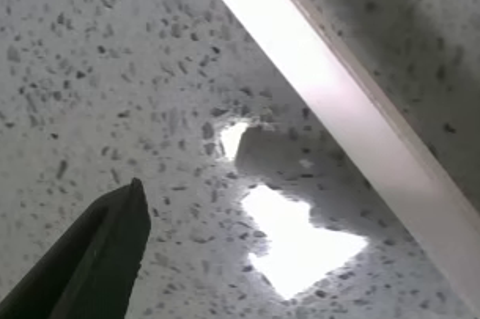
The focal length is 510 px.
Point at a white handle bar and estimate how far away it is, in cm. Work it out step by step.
Position in the image: (392, 176)
Endpoints: (375, 189), (426, 148)
Apparent span = sqrt((426 - 375)**2 + (189 - 148)**2) = 65 px
Real span ~ 1.4 cm
Distance from the camera = focal length * real span / apparent span = 510 * 1.4 / 65 = 11.0 cm
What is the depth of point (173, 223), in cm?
16.7
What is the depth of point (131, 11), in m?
0.15
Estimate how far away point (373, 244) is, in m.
0.15
